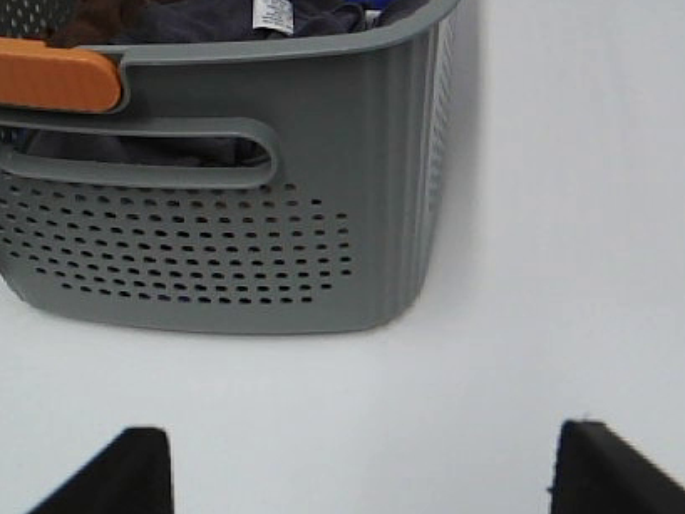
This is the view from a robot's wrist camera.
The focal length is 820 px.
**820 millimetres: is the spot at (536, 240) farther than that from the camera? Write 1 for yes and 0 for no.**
0

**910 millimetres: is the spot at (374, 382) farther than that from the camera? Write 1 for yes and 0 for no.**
0

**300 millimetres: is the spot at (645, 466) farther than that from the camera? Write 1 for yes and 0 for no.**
0

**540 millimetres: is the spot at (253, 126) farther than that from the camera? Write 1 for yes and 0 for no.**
0

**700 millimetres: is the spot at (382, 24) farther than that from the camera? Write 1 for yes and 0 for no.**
0

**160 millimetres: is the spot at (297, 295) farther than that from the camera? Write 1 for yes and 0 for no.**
1

